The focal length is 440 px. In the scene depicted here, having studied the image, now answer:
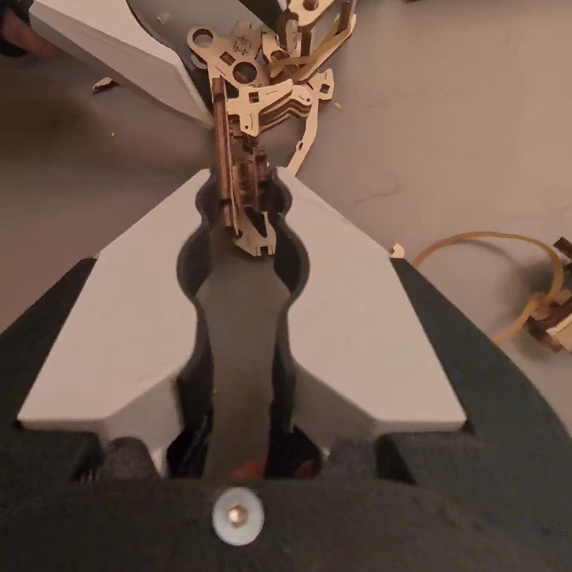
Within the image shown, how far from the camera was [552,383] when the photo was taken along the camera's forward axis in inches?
5.88

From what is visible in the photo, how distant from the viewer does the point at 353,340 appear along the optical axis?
0.080 meters

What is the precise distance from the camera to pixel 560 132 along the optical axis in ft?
0.529

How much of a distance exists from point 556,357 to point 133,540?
140mm

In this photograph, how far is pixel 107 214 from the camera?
0.169 m

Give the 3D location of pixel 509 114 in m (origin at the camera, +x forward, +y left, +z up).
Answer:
(0.164, -0.082, 0.066)

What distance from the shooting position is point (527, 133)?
16.2cm

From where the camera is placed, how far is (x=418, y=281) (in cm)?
9.2

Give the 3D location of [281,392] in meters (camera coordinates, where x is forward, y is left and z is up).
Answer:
(0.148, 0.003, -0.032)

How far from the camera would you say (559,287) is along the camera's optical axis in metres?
0.140

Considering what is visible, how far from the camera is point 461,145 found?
0.535ft

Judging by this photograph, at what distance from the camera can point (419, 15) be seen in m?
0.173

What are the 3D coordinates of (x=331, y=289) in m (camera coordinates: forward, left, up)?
(0.089, -0.008, 0.001)
